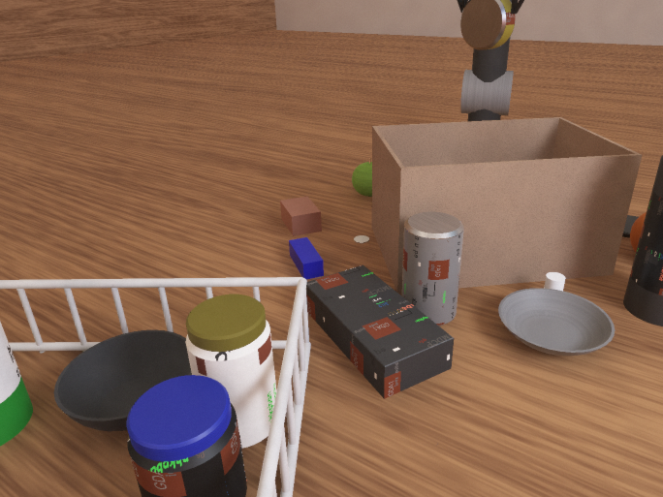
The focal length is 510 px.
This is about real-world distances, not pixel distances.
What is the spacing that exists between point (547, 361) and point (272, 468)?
1.109 feet

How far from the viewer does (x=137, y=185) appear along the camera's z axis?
105.0 cm

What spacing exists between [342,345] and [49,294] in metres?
0.41

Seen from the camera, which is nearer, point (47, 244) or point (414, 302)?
point (414, 302)

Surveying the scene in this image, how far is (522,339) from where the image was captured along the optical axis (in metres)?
0.53

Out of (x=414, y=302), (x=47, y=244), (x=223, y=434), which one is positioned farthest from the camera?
(x=47, y=244)

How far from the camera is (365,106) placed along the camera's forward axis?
166.5cm

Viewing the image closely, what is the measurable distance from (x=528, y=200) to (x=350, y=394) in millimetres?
323

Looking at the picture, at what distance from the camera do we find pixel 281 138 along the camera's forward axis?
134.2cm

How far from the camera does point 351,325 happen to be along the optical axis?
0.54 metres

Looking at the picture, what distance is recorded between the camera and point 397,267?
2.115 ft

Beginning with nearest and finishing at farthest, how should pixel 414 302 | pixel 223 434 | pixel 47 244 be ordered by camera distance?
pixel 223 434
pixel 414 302
pixel 47 244

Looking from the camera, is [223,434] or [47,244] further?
[47,244]

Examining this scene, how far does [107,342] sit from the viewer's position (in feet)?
1.73

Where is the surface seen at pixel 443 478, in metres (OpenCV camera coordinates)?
(0.091, 0.187, 0.416)

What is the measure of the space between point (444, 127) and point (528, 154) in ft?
0.50

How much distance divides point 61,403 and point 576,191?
59.5 centimetres

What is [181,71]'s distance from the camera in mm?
2441

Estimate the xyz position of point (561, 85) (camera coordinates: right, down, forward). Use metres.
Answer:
(0.887, -0.627, 1.908)

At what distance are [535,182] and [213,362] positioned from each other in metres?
0.43

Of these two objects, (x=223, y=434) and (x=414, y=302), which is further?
(x=414, y=302)

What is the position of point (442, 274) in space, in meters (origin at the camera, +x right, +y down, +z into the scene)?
(0.123, 0.029, 0.557)

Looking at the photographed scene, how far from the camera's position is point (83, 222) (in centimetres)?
89.4
